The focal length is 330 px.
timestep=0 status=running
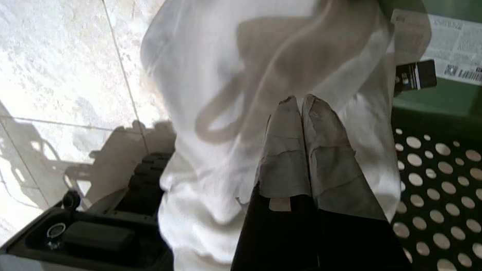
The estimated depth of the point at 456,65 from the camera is 387 millimeters.
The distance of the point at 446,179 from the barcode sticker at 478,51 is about 159 millimeters.
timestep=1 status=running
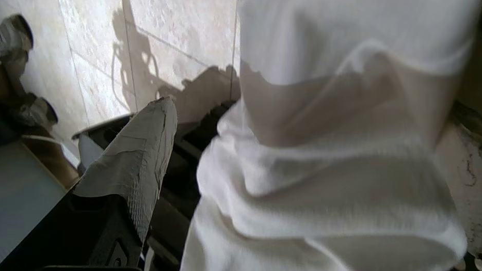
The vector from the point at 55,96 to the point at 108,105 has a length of 449 millimeters.
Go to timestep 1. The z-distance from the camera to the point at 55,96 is 1415 millimeters.
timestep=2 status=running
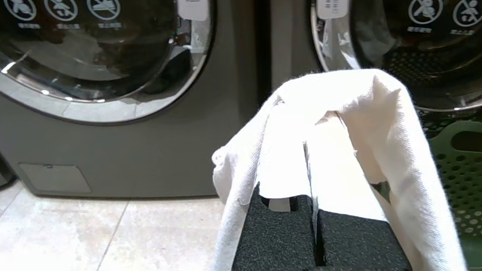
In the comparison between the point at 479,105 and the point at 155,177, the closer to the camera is the point at 479,105.
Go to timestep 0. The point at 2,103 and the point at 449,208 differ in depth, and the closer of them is the point at 449,208.
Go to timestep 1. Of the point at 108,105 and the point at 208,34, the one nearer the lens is the point at 208,34.
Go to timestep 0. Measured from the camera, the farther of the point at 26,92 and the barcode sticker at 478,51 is the point at 26,92.
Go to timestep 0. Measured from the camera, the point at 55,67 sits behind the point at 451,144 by 158 millimeters.
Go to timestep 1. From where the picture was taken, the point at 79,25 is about 991 millimeters away.
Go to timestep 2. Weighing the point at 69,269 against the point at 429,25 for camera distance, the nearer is the point at 429,25.
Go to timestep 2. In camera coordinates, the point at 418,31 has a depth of 558 millimeters.
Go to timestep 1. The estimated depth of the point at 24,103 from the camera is 1551 millimeters.
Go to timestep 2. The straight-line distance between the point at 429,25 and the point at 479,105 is 206 millimeters.
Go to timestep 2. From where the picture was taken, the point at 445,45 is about 567 millimeters away.
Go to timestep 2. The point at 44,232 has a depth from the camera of 944 millimeters.
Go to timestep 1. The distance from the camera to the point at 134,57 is 869 millimeters.
